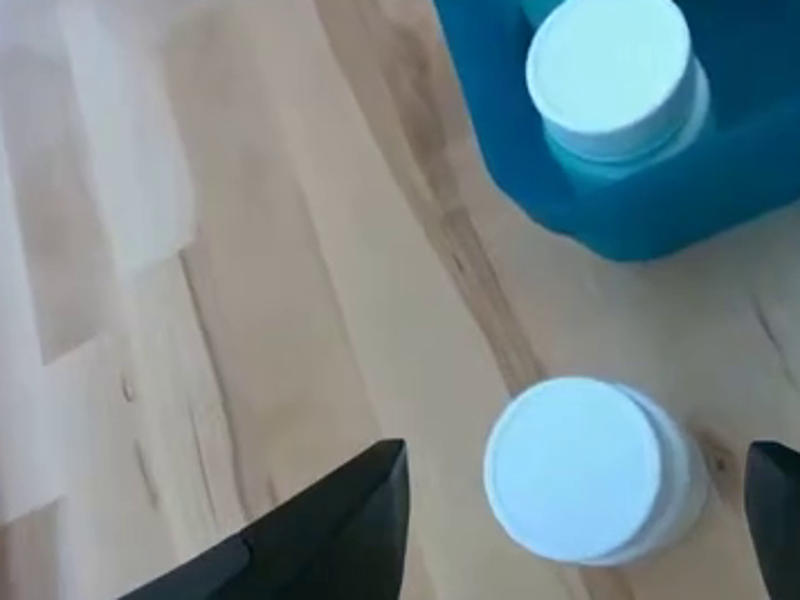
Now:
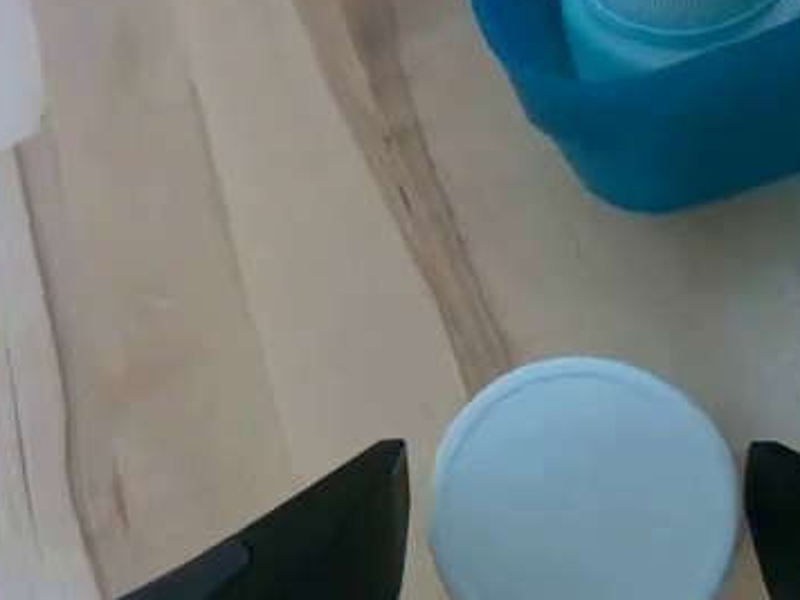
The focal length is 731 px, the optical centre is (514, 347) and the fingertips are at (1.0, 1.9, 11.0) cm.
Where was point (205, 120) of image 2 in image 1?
[312, 218]
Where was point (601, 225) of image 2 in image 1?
[599, 276]
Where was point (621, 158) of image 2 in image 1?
[601, 237]
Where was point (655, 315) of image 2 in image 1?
[645, 339]
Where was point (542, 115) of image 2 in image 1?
[541, 219]
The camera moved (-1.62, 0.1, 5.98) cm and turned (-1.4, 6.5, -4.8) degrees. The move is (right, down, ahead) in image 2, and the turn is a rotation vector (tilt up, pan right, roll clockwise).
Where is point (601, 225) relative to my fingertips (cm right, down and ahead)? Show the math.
Match in image 1: (599, 276)
Lens distortion: small
Without the rotation = (599, 276) rotated by (1.4, -6.5, 4.8) degrees = (522, 262)
Shift in x = 522 - 601 = -79 px
Pixels from centre = 522 - 514 = 8 px
Depth = (focal length × move right - pixels from centre × move ahead) / shift = (731 × (-1.62) - 8 × 5.98) / (-79) = (-1184.22 - 47.84) / (-79) = -1232.06 / (-79) = 15.6 cm
Right of the camera = (x - centre x) × depth / focal length = (601 - 514) × 15.6 / 731 = 1.9 cm
Down from the camera = (y - centre y) × depth / focal length = (225 - 347) × 15.6 / 731 = -2.6 cm
Offset = (right, down, depth) - fingertips = (1.9, -2.6, 15.6) - (1.0, 1.9, 11.0) = (0.9, -4.5, 4.6) cm
Between the fingers? no
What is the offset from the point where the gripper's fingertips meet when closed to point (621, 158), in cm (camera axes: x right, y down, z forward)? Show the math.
Match in image 1: (601, 237)
Lens distortion: small
Without the rotation = (601, 237) rotated by (1.4, -6.5, 4.8) degrees = (528, 224)
Shift in x = 528 - 621 = -93 px
Pixels from centre = 528 - 514 = 14 px
Depth = (focal length × move right - pixels from centre × move ahead) / shift = (731 × (-1.62) - 14 × 5.98) / (-93) = (-1184.22 - 83.72) / (-93) = -1267.94 / (-93) = 13.6 cm
Right of the camera = (x - centre x) × depth / focal length = (621 - 514) × 13.6 / 731 = 2.0 cm
Down from the camera = (y - centre y) × depth / focal length = (158 - 347) × 13.6 / 731 = -3.5 cm
Offset = (right, down, depth) - fingertips = (2.0, -3.5, 13.6) - (1.0, 1.9, 11.0) = (1.0, -5.4, 2.6) cm
Between the fingers? no
